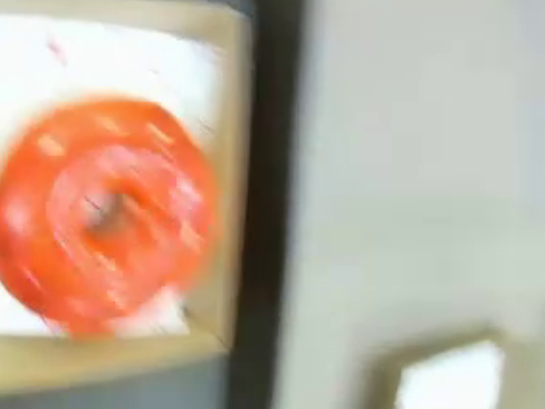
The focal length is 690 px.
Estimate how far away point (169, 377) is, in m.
0.33
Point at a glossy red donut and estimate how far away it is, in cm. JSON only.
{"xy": [85, 267], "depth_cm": 26.0}
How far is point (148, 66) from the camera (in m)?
0.27
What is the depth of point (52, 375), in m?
0.27
